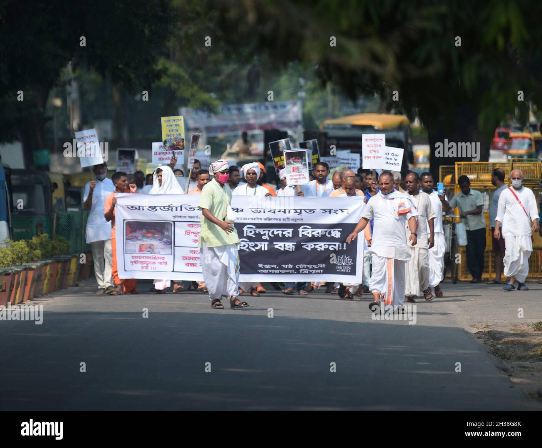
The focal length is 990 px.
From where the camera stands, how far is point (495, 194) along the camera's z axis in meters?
17.7

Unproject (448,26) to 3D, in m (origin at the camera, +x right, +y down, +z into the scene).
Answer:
(0.88, -0.97, 4.89)

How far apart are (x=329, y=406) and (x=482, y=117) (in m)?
3.00

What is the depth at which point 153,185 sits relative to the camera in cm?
1667

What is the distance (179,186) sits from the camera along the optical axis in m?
16.6

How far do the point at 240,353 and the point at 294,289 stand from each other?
6740mm

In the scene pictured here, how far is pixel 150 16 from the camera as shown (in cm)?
2052

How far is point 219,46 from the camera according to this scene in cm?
591

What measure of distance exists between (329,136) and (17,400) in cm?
2259

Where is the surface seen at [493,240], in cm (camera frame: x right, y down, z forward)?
(407, 30, 1811)

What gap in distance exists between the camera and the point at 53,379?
809 centimetres

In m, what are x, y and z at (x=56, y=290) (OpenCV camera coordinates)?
(-3.56, 1.11, 16.42)

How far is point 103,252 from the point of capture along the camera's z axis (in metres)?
16.3

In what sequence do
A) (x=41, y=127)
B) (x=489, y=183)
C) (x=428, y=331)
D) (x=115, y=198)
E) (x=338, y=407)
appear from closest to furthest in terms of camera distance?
(x=338, y=407) → (x=428, y=331) → (x=115, y=198) → (x=489, y=183) → (x=41, y=127)

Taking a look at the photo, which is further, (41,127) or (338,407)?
(41,127)

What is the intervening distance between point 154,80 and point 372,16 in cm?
1780

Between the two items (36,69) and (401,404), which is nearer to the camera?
(401,404)

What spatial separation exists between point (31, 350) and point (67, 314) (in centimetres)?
315

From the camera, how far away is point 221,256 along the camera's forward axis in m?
13.4

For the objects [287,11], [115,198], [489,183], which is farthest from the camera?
[489,183]

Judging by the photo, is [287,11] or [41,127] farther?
[41,127]

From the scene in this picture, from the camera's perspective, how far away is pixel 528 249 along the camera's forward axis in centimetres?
1656

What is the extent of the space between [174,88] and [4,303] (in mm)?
34408
